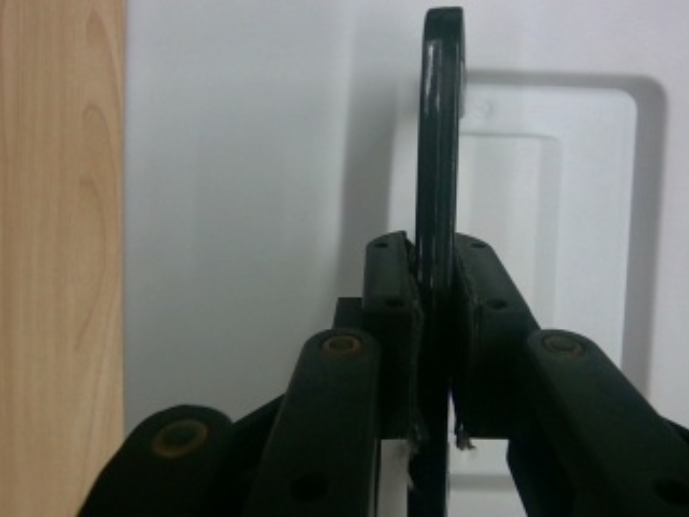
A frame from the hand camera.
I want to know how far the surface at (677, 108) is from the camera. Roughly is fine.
113mm
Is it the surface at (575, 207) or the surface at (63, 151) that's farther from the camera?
the surface at (63, 151)
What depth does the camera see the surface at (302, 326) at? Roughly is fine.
112mm
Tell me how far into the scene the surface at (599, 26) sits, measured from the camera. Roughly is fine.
113mm
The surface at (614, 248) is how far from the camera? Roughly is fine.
119mm
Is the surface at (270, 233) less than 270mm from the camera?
yes
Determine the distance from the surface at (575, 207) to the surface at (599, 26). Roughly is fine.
46mm
